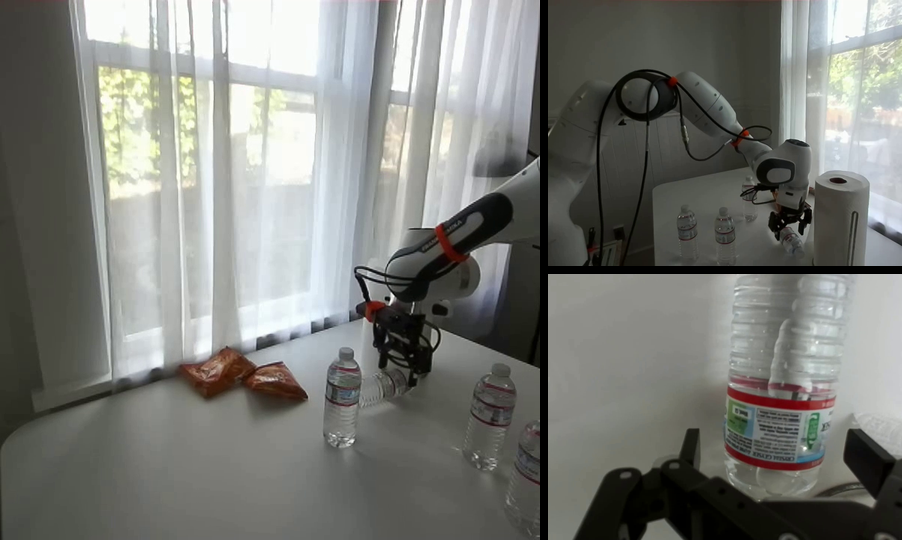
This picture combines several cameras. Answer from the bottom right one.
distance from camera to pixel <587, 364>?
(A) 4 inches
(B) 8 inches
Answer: B
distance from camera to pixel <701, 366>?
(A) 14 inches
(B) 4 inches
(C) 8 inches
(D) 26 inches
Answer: C
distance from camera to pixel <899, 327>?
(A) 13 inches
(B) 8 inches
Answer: B
